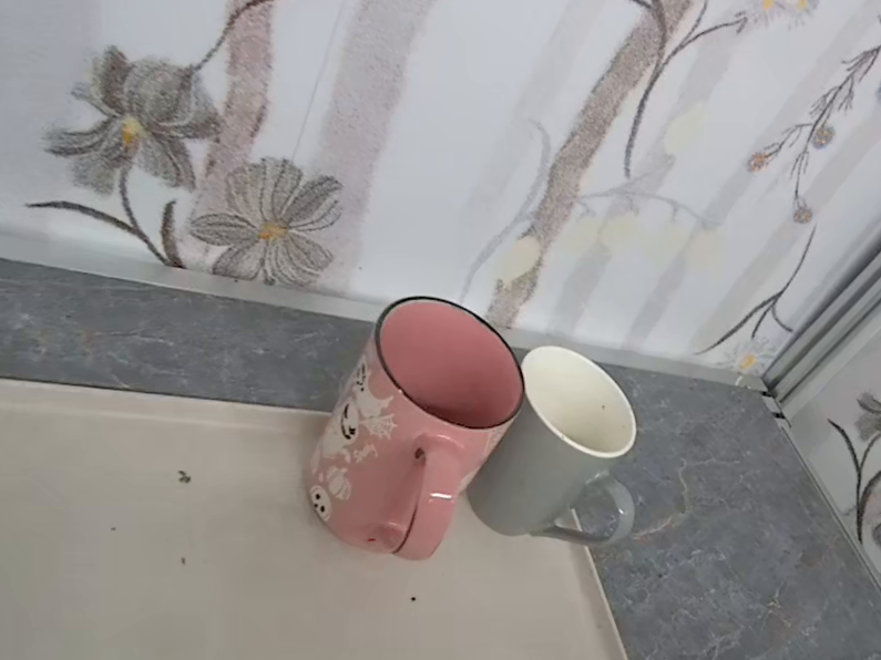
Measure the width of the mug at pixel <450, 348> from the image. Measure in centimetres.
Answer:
8.1 centimetres.
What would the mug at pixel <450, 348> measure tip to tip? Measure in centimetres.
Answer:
13.7 centimetres.
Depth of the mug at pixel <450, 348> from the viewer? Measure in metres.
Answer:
0.422 metres.
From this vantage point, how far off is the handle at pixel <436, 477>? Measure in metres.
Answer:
0.342 metres.
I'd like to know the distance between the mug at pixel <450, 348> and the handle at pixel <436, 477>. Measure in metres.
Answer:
0.097 metres.
